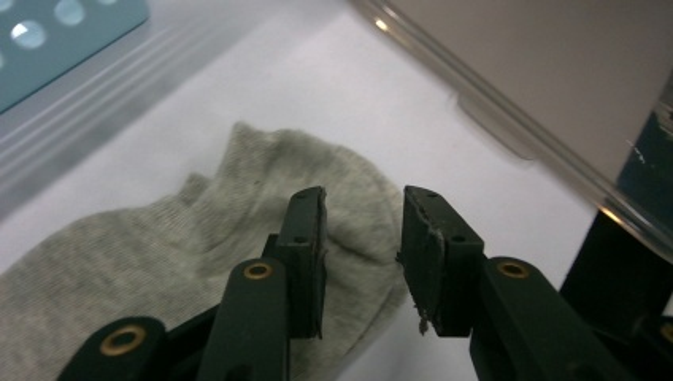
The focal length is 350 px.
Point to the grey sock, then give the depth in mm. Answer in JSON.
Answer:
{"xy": [197, 262], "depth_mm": 100}

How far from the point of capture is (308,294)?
6.9cm

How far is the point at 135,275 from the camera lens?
95mm

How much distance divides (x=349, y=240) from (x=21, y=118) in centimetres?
13.0

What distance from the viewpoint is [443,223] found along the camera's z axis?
0.076m

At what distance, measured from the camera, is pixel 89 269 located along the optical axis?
0.094m

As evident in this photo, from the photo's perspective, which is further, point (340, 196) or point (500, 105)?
point (500, 105)

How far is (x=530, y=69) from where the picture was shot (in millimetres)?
167

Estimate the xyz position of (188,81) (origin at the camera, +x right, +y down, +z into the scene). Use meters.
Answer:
(-0.062, -0.045, 0.142)

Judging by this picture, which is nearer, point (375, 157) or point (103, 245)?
point (103, 245)

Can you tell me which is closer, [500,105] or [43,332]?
[43,332]

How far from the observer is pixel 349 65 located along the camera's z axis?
0.512ft

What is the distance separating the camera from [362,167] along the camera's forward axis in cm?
11.5

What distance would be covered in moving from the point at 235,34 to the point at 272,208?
92 millimetres

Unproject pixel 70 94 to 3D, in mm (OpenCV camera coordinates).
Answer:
(-103, -37, 133)

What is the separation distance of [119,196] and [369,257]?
92 mm

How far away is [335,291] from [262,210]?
3.3 centimetres

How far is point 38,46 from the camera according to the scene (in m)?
0.118
